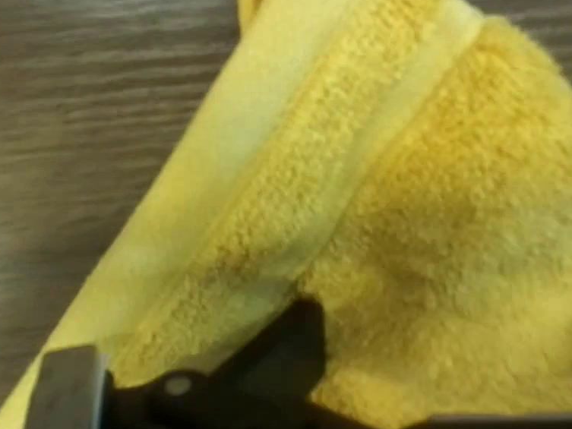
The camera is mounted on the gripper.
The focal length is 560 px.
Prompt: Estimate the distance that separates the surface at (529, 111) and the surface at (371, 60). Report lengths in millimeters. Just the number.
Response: 39

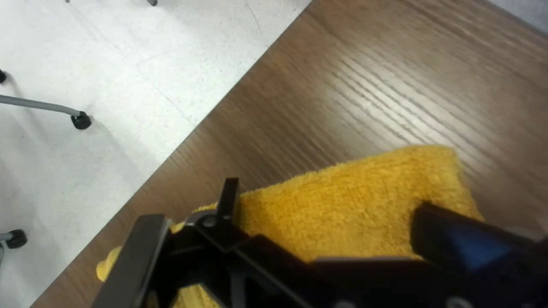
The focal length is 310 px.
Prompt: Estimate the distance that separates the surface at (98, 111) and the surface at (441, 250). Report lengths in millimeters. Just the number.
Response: 1159

